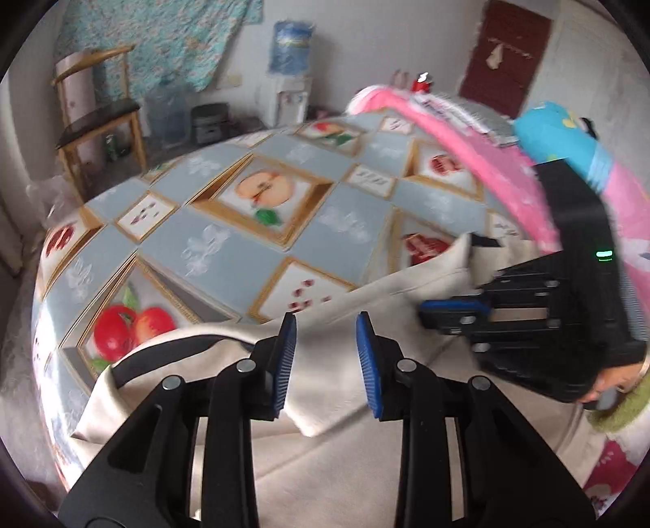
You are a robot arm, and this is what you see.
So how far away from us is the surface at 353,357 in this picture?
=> 14.2 cm
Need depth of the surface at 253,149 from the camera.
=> 34.1 cm
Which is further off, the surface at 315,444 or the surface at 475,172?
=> The surface at 475,172
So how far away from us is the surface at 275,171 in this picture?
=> 31.2 cm
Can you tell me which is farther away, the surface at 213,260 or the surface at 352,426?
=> The surface at 213,260
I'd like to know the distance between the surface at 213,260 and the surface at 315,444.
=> 17.2 cm
